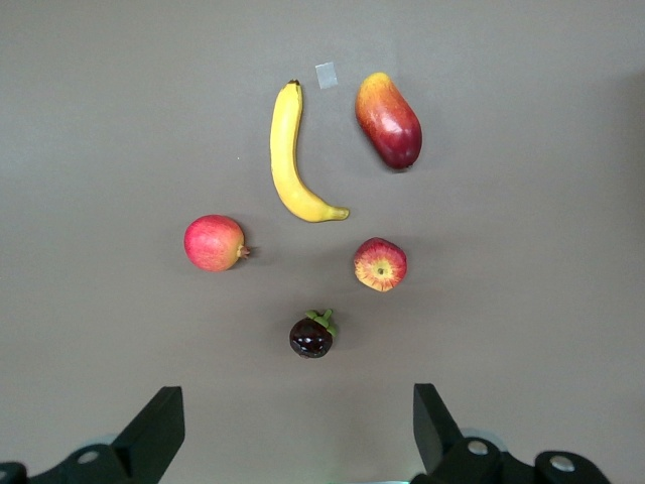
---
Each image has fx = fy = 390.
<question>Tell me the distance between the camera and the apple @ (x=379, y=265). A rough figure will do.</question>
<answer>Approx. 506 mm.</answer>
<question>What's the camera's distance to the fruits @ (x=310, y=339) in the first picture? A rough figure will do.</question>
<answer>Approx. 541 mm.</answer>
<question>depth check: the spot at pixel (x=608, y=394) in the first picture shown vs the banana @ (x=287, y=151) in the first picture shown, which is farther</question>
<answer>The spot at pixel (x=608, y=394) in the first picture shown.</answer>
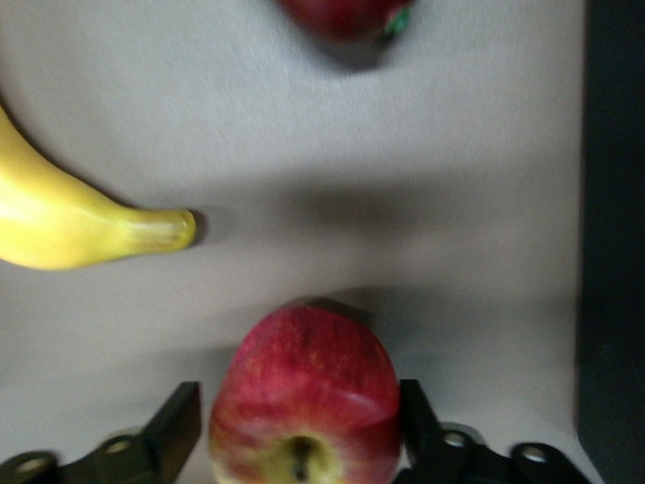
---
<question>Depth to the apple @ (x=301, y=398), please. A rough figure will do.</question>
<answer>Approx. 117 mm.</answer>
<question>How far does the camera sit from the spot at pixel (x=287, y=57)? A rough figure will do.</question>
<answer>Approx. 147 mm.</answer>
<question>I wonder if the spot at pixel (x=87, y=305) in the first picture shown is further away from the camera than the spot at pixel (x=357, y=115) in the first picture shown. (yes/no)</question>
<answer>Yes.</answer>
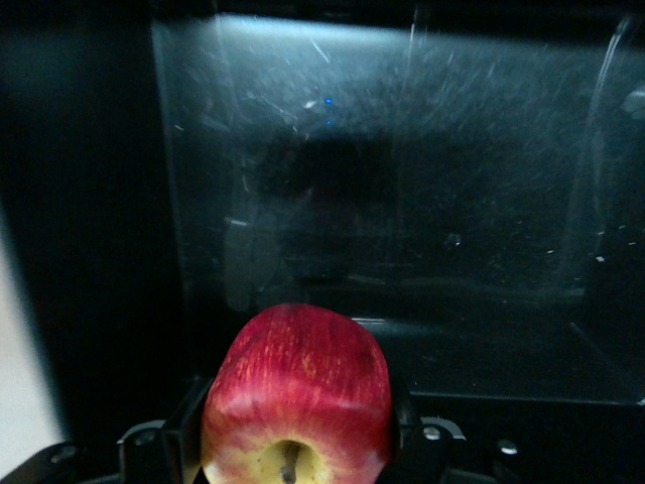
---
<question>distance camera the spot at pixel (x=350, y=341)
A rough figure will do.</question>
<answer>Approx. 144 mm.</answer>
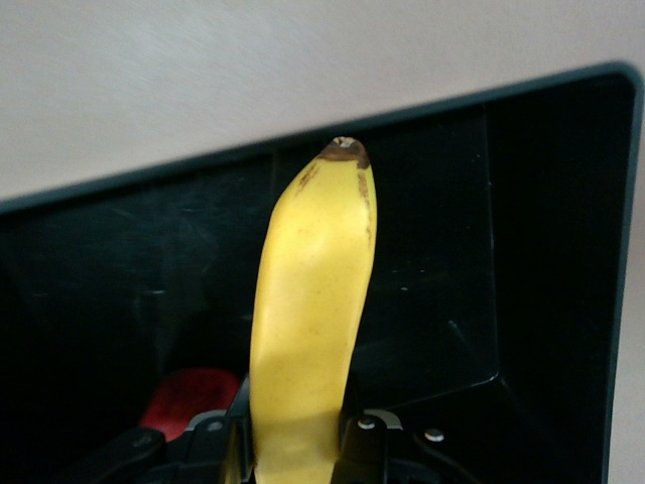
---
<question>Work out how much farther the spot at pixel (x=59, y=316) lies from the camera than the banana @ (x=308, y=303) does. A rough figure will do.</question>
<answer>Approx. 140 mm.</answer>
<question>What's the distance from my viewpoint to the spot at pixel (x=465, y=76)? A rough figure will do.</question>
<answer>Approx. 231 mm.</answer>
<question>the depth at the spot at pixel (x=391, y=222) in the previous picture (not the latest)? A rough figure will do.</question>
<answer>Approx. 207 mm.</answer>
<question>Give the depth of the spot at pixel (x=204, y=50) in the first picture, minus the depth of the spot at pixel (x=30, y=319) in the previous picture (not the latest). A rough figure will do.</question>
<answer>389 mm.</answer>
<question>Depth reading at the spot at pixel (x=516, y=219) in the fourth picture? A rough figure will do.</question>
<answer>Approx. 246 mm.</answer>
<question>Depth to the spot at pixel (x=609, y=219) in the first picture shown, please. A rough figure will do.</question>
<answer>Approx. 533 mm.</answer>
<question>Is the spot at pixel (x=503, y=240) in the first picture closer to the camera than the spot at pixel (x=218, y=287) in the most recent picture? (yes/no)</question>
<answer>No.</answer>
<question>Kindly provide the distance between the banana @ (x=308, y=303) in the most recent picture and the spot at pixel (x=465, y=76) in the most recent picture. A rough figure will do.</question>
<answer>Approx. 189 mm.</answer>
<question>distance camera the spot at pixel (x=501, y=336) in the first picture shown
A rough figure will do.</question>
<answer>Approx. 583 mm.</answer>
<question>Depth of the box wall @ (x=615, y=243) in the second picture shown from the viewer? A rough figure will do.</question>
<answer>Approx. 142 mm.</answer>
